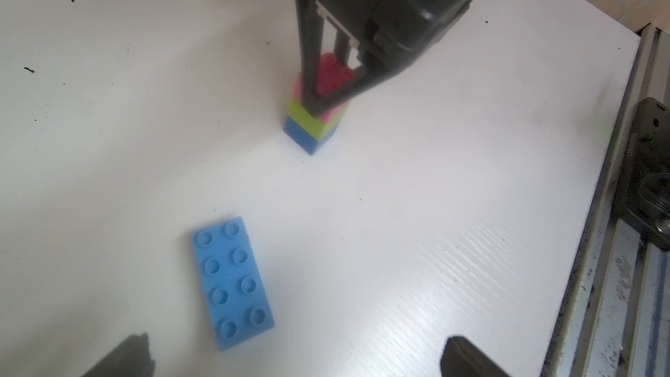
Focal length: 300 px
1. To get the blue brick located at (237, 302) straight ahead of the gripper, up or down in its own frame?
Down
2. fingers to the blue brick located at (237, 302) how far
Approx. 7.9cm
